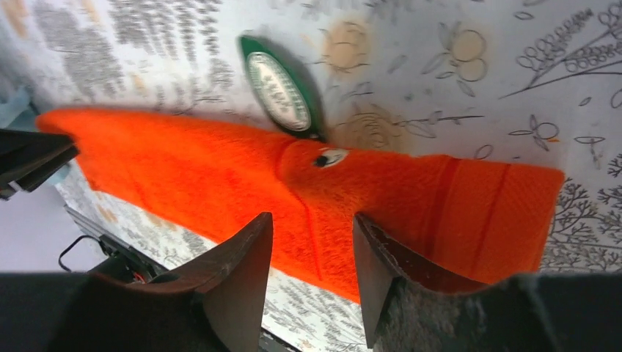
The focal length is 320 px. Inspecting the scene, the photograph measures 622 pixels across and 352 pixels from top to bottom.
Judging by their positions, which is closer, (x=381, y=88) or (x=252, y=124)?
(x=381, y=88)

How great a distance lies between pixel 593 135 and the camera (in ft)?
0.307

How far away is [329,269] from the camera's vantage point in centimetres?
18.7

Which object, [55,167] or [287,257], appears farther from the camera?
[55,167]

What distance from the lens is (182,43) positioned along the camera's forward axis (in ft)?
0.602

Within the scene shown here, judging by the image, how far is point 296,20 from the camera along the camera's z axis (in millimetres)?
132

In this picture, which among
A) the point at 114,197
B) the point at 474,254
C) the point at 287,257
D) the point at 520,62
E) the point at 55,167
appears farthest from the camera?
the point at 114,197

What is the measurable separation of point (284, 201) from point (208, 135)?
64mm

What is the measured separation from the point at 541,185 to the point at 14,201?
902 mm

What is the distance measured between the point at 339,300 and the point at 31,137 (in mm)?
386

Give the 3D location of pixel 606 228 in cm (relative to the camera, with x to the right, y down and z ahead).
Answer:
(9.6, 1.6, 10.4)

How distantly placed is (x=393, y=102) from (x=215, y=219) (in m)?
0.184

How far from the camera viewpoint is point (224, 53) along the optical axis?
16.7 centimetres

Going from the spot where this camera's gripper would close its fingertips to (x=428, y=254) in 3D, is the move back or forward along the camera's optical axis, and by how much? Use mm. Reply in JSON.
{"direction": "back", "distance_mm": 19}

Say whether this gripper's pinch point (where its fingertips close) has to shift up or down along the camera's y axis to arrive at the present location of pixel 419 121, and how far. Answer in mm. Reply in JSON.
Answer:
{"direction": "up", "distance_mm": 40}

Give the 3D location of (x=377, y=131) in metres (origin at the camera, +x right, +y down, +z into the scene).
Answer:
(0.027, -0.021, 0.137)

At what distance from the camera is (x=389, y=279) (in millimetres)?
74

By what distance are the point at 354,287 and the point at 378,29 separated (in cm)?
13.4

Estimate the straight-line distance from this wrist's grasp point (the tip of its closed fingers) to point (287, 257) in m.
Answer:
0.069

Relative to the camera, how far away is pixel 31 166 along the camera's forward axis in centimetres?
34.9

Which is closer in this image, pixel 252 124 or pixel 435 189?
pixel 435 189

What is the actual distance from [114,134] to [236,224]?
0.153 meters

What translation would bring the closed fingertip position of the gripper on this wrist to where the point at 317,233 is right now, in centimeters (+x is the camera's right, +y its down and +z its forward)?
(0.3, 1.3, 2.9)

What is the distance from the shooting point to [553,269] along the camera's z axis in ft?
0.398

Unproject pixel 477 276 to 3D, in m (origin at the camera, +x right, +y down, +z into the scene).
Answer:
(0.063, 0.037, 0.121)

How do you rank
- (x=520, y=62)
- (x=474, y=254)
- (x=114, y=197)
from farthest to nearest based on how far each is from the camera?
1. (x=114, y=197)
2. (x=474, y=254)
3. (x=520, y=62)

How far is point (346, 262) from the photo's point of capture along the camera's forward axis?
176mm
